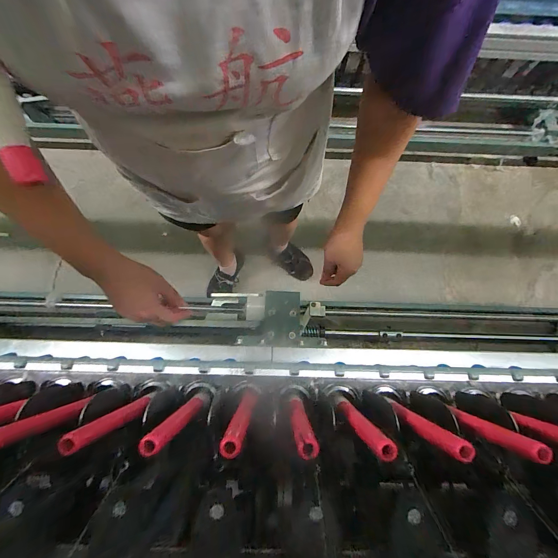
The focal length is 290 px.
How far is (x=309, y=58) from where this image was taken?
0.658 feet

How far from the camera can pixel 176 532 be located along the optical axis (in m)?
0.374

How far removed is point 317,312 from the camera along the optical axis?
851mm

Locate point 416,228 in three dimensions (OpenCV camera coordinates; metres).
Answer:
(0.626, -0.228, 1.304)

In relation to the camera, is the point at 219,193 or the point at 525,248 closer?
the point at 219,193

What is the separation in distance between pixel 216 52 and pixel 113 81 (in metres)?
0.073

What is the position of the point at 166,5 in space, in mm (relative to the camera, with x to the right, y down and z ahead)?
(-63, -153, 160)

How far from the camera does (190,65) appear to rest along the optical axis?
190mm

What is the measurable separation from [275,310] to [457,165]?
124.4 centimetres

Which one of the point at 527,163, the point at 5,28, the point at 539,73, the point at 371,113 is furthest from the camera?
the point at 527,163

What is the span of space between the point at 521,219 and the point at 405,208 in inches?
23.57

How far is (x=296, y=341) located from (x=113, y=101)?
0.695m

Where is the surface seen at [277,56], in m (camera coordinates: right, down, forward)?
(-0.001, -0.149, 0.193)

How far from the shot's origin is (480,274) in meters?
1.306

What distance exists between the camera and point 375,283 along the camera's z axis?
4.102 ft

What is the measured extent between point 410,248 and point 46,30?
131.7 cm

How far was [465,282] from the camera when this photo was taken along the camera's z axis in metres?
1.289

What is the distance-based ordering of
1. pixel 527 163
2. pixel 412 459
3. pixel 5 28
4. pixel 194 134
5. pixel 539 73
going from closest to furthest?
pixel 5 28, pixel 194 134, pixel 412 459, pixel 539 73, pixel 527 163

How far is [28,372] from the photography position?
448 mm

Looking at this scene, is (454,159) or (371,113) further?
(454,159)

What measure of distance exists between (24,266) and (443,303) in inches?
81.44

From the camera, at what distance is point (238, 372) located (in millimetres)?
442

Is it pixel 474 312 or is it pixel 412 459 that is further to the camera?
pixel 474 312
